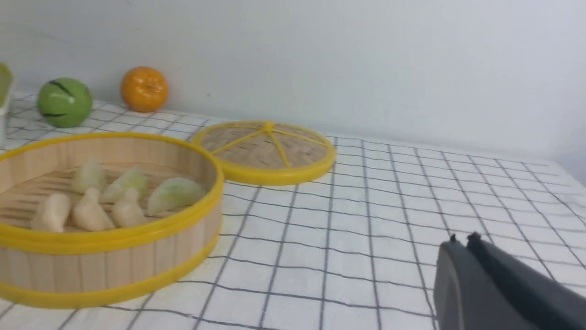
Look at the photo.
point column 154, row 178 z distance from camera - 465 mm
point column 115, row 15 z distance from camera - 697 mm
the steamer at column 110, row 238 z distance from camera - 314 mm
point column 244, row 263 z distance from camera - 398 mm
point column 161, row 130 z distance from camera - 674 mm
